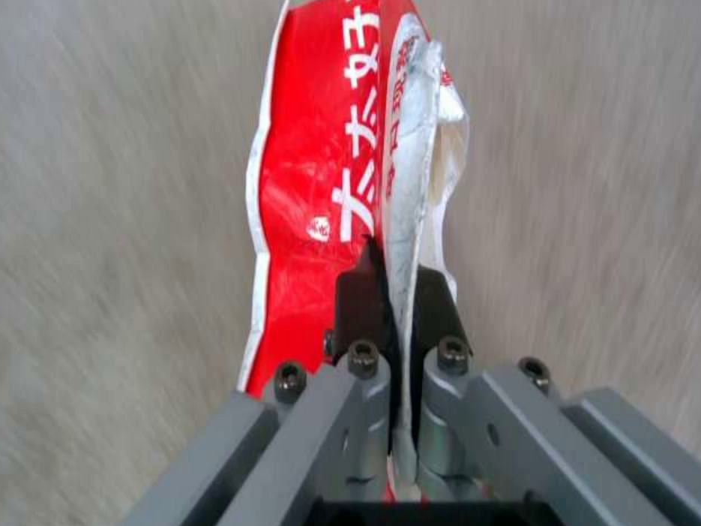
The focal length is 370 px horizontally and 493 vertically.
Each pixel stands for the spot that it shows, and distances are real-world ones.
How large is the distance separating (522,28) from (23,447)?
1.246ft

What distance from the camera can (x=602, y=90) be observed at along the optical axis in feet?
0.71

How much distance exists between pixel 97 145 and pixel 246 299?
5.42 inches

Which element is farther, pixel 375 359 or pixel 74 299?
pixel 74 299

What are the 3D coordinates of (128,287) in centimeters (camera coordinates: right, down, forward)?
(-14.9, 1.2, 24.6)

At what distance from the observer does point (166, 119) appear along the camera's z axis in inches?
9.97

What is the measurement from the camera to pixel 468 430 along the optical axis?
0.276 feet

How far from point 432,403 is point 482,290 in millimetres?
140

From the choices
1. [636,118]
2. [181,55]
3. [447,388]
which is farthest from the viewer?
[181,55]

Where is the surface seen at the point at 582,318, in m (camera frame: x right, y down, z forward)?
(0.130, 0.023, 0.202)

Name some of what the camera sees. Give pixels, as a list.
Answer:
- packet (327,196)

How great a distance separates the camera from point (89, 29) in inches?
11.00

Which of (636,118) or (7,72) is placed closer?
(636,118)

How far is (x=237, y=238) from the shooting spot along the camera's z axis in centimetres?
24.2

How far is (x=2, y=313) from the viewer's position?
0.834ft

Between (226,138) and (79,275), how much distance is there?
125 mm

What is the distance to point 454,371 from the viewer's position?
0.09 metres

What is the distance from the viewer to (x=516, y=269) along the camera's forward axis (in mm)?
212
